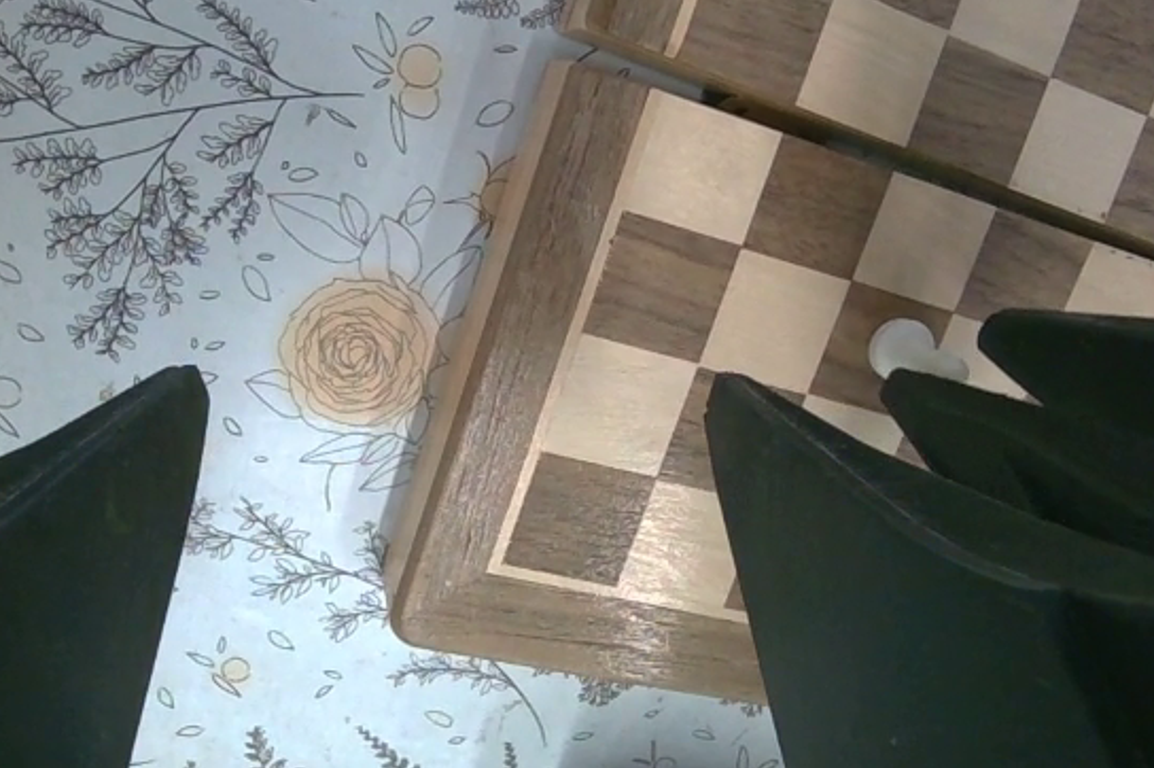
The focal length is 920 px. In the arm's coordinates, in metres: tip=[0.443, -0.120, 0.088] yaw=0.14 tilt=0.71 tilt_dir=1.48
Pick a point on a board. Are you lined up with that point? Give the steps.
Board: pixel (514, 374)
Going straight down, the gripper lands at: (399, 291)
Gap right in the image: about 0.023 m
Gap up in the image: about -0.015 m
Image right, in the arm's axes = (cos(yaw), sin(yaw)) = (cos(0.14), sin(0.14)) = (0.990, 0.140)
Image up, in the arm's axes = (-sin(yaw), cos(yaw)) = (-0.140, 0.990)
Move = gap right * image right + gap up * image up = 0.023 * (0.990, 0.140) + (-0.015) * (-0.140, 0.990) = (0.025, -0.012) m
Goal = tip + move = (0.443, -0.120) + (0.025, -0.012) = (0.468, -0.132) m
Length of the move = sqrt(0.025^2 + (-0.012)^2) = 0.028 m
Lined up (within 0.02 m)? 0.028 >= 0.02, so no
